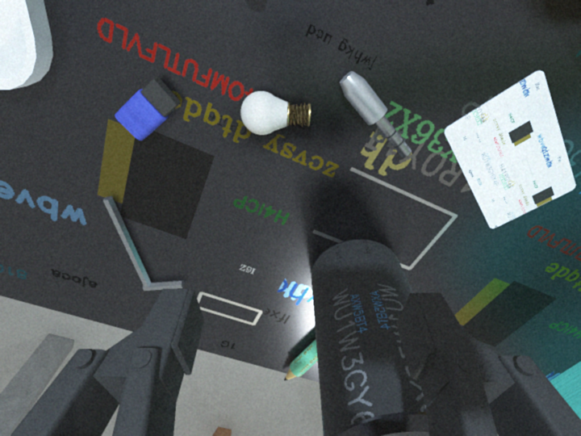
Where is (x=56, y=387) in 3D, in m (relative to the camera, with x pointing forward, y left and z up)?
(0.073, 0.056, -0.041)

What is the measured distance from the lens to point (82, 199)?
0.662 feet

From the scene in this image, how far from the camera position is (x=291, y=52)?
0.514 feet

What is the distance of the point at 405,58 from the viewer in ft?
0.518

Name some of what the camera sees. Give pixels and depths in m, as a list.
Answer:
- bulb (271,113): 0.153 m
- can (364,343): 0.145 m
- card (512,151): 0.182 m
- plug (372,109): 0.159 m
- hex key (134,252): 0.219 m

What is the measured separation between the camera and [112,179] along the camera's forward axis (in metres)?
0.194

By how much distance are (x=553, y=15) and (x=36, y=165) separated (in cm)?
29.5

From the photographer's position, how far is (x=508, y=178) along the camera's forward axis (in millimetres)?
192

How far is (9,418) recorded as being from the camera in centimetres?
136.1

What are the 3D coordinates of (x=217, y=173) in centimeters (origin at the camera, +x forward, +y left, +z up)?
(19.2, 4.6, 2.8)

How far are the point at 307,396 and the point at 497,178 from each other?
2.187 meters

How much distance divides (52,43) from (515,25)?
23.1 cm

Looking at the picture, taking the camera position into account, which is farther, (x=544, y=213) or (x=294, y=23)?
(x=544, y=213)

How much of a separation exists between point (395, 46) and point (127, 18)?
0.134 metres

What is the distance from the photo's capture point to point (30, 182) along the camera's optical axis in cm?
19.6

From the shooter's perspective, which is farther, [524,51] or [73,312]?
[73,312]

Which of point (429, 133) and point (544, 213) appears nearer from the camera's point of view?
point (429, 133)

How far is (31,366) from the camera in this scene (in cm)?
154.6
